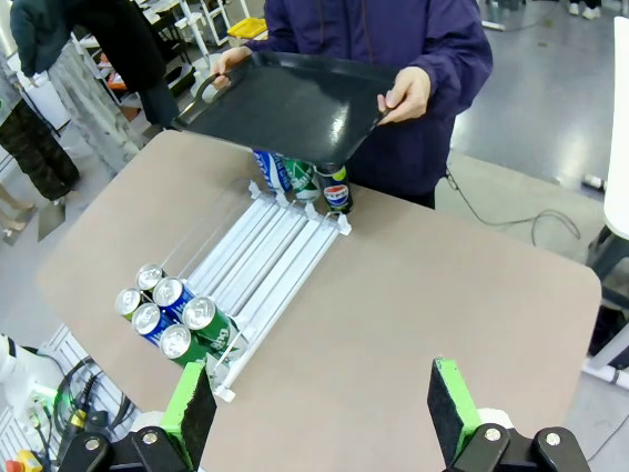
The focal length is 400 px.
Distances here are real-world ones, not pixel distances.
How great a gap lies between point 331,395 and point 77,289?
65.6cm

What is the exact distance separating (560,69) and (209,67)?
2.577m

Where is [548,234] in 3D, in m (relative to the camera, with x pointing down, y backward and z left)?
(-0.008, -1.587, -1.038)

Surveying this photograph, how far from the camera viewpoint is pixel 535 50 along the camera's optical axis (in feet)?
7.954

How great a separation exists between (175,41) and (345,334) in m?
3.229

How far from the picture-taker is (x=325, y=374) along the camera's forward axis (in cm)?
59.8

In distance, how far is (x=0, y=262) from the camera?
2503mm

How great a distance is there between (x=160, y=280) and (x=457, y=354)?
19.08 inches

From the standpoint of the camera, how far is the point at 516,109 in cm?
209.2

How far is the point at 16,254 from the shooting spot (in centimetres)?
248.1

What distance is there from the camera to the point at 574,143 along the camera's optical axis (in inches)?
72.86

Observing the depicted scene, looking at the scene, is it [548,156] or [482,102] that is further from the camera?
[482,102]

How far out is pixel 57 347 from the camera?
0.941 m

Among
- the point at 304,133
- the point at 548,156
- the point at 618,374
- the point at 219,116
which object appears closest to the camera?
the point at 304,133

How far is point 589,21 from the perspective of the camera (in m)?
2.584

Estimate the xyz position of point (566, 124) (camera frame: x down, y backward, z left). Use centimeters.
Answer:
(-64.5, -194.1, -143.6)

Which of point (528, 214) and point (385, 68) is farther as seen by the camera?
point (528, 214)

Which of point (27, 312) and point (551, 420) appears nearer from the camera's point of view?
point (551, 420)

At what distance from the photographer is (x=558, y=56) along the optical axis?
234.1 cm

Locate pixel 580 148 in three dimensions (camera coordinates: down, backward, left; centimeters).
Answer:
(-48.5, -182.6, -144.1)

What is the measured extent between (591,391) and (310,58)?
1483mm

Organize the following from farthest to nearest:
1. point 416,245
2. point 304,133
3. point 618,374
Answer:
point 618,374 → point 416,245 → point 304,133

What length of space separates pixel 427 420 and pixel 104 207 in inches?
36.63
